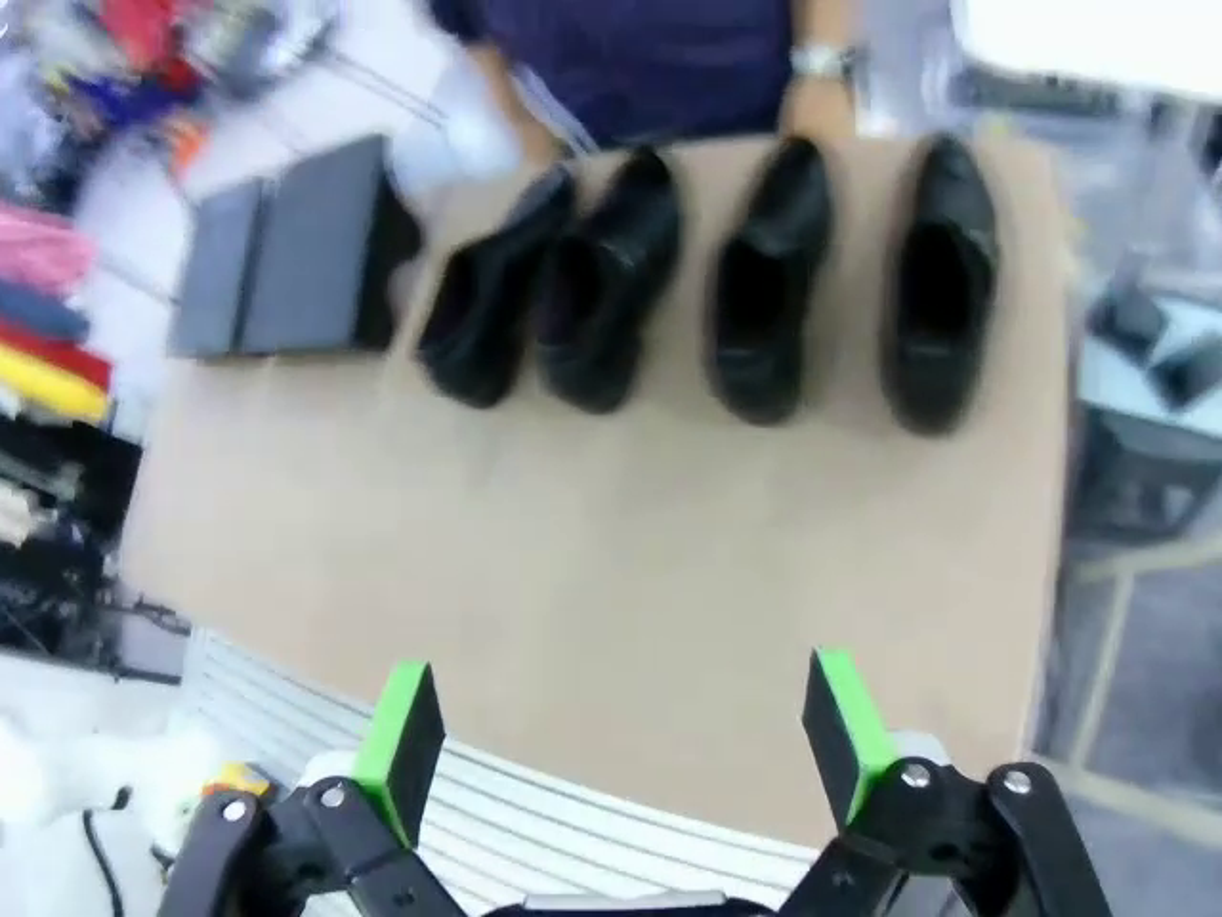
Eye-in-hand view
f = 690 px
How wide does the hand have to open to take the shoes, in centimetres?
=> Close to 6.9 cm.
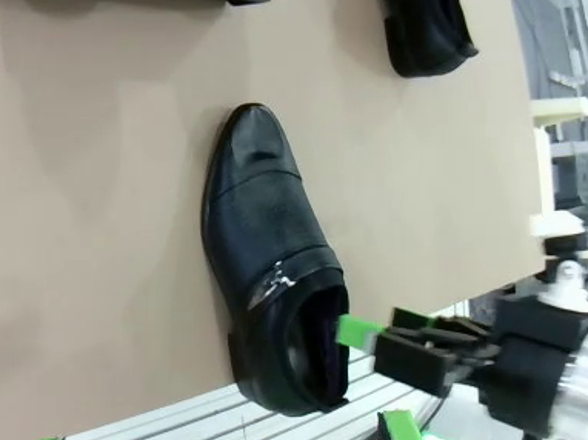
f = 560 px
How wide does the hand have to open to take the shoe, in centimetres?
=> Close to 10.2 cm.
